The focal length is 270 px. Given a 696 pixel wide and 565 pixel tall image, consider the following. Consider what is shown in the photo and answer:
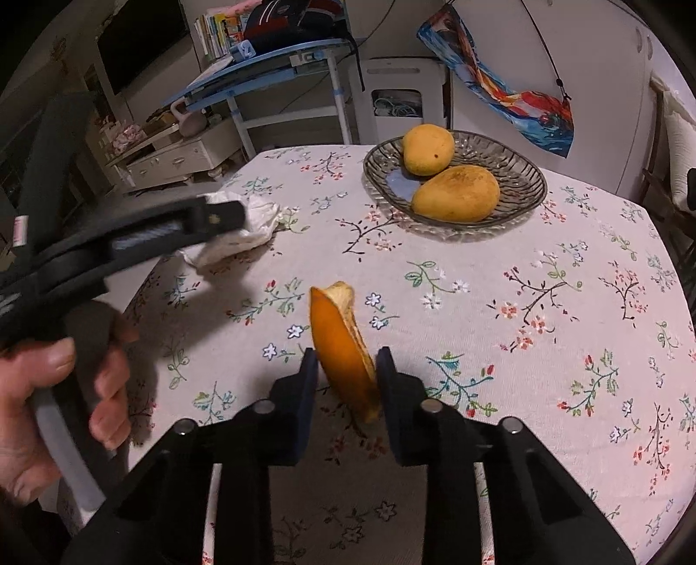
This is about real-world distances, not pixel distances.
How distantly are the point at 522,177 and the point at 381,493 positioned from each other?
0.24 meters

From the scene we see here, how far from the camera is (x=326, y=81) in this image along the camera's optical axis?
0.95 m

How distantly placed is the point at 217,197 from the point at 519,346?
230 millimetres

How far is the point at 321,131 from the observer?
1206mm

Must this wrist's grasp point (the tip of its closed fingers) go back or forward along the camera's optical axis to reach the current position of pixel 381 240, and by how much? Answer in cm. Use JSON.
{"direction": "forward", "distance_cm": 4.6}

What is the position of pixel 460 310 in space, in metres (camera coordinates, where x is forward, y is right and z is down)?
(0.136, 0.061, 0.010)

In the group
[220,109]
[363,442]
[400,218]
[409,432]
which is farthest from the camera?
[220,109]

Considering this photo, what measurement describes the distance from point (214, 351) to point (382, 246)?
0.412 ft

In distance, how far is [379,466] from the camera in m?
0.10

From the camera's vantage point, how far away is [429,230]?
17.4cm

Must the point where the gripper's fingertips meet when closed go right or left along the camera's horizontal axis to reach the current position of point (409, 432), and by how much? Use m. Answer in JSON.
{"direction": "right", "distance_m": 0.017}

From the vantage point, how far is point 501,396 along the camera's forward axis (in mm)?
105

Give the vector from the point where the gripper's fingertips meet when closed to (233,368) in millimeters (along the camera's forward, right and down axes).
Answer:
(8, -65, 7)

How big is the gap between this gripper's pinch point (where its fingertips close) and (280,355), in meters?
0.04

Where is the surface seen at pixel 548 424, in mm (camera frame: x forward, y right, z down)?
(89, 96, 64)

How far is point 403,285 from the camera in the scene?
0.15m

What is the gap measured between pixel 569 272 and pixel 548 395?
8.9cm

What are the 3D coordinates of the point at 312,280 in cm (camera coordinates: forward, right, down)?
(16.5, -2.2, -0.7)

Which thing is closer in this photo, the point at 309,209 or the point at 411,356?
the point at 411,356

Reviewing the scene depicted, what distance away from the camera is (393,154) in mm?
227

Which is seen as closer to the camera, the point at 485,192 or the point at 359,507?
the point at 359,507

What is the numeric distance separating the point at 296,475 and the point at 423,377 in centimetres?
7.6

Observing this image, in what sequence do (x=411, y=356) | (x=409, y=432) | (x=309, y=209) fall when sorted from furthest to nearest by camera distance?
1. (x=309, y=209)
2. (x=411, y=356)
3. (x=409, y=432)

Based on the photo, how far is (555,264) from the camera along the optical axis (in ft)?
0.46

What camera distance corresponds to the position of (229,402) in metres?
0.12

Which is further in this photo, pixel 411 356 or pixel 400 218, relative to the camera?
pixel 400 218

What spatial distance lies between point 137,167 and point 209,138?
95.5 centimetres
